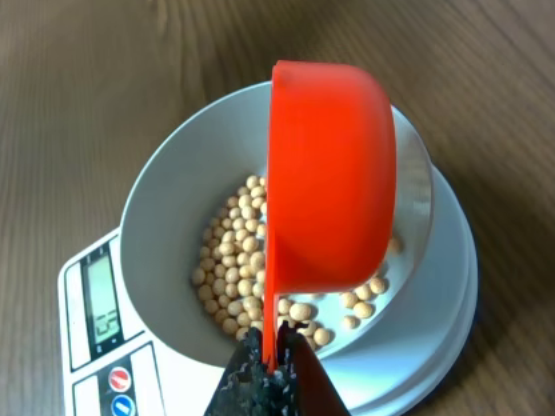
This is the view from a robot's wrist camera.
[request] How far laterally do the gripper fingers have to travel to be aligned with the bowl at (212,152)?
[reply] left: 23 mm
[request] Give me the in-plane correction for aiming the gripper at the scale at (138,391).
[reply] left: 60 mm, down: 94 mm
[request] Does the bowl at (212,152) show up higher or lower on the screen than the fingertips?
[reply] higher
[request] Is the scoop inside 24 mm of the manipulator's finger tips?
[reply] no
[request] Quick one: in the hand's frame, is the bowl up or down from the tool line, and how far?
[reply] up: 15 mm
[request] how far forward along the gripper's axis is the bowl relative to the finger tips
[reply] 124 mm
